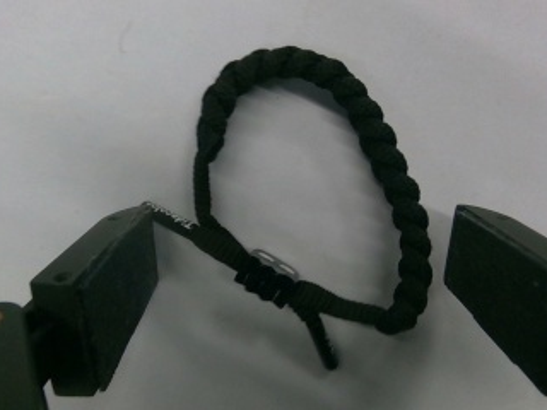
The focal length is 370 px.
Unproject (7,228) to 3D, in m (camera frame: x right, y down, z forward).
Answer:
(-0.076, 0.007, 0.106)

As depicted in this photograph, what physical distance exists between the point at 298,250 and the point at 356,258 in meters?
0.018

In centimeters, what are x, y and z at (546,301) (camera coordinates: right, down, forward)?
(4.9, 1.7, 6.7)

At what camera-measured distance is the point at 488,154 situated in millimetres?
114

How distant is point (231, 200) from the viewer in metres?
0.108

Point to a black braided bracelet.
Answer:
[387,183]

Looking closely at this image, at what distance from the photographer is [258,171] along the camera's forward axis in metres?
0.109

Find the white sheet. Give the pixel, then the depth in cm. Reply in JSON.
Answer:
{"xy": [38, 103], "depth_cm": 10.6}

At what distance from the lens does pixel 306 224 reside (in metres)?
0.110

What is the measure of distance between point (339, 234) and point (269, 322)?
0.033 m

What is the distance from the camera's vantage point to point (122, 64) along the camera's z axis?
10.7 cm

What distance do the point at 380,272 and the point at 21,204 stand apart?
0.107 meters

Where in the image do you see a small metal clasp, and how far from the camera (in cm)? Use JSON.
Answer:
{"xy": [272, 260], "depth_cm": 10.9}

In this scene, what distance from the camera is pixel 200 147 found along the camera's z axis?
104mm

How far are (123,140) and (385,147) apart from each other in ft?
0.248

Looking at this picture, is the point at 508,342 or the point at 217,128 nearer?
the point at 508,342

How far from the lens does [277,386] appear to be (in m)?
0.112

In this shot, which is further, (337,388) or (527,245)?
(337,388)

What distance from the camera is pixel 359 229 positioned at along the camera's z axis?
4.39 inches
